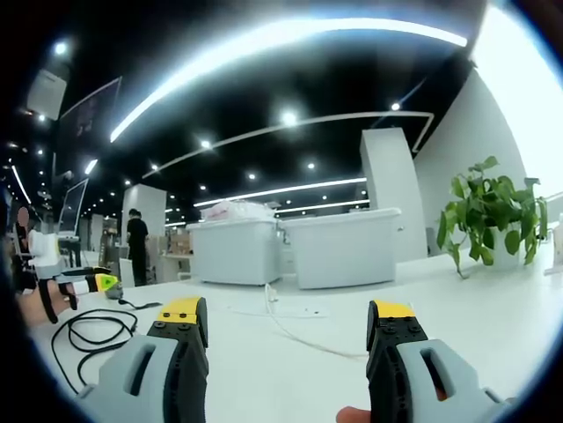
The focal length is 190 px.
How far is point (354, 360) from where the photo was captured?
0.564 ft

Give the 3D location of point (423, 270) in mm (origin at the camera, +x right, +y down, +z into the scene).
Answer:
(507, 227, 553)

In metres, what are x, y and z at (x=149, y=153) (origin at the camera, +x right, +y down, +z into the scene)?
(-3.175, -1.295, 3.116)

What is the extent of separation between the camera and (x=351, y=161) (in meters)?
4.23

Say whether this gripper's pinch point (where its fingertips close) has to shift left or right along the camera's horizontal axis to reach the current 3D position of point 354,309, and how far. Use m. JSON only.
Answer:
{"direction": "right", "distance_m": 0.132}

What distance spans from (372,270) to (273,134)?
127.55 inches

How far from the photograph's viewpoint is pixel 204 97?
2151mm

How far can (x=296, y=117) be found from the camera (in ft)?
9.13

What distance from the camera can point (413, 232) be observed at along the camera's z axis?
7.572ft

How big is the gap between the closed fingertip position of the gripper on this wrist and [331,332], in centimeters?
21.9

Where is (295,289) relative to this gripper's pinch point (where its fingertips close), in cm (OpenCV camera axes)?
(0.4, 22.3, 49.8)

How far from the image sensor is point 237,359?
0.638 ft

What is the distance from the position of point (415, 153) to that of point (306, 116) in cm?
292.0

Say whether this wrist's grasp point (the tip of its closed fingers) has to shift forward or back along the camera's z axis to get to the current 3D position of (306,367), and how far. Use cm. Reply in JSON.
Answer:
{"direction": "forward", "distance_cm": 4.8}

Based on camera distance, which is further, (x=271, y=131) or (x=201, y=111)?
(x=271, y=131)

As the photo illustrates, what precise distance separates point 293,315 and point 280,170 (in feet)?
14.57

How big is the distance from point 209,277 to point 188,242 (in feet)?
12.79

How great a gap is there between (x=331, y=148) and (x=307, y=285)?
361.9 cm

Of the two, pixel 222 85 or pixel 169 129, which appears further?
pixel 169 129

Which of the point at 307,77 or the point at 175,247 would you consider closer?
the point at 307,77

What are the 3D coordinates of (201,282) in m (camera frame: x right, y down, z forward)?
(-0.431, 0.338, 0.770)

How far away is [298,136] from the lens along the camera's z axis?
3355mm

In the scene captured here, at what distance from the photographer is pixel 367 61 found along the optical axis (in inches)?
63.30

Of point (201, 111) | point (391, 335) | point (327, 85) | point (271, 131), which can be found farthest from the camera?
point (271, 131)

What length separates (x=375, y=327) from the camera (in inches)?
2.98

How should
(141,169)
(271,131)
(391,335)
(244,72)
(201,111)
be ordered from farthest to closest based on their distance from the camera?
(141,169) > (271,131) > (201,111) > (244,72) > (391,335)

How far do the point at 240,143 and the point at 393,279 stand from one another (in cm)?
360.4
